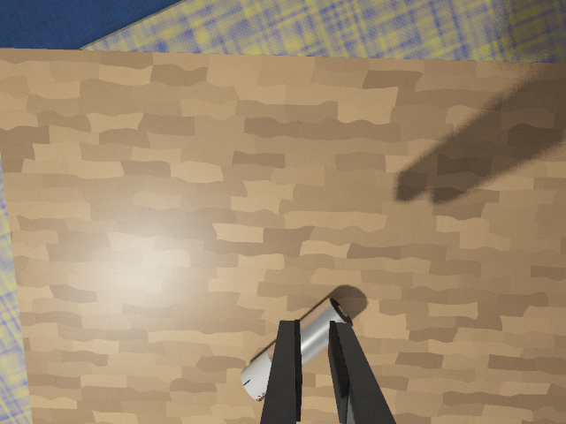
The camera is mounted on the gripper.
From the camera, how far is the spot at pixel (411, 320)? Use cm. Approx. 22 centimeters
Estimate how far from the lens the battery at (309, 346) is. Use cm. Approx. 21 centimeters
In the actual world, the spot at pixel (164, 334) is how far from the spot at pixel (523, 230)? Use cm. Approx. 22 centimeters
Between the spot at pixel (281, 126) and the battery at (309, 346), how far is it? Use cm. Approx. 12 centimeters
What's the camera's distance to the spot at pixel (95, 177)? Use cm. Approx. 21 centimeters
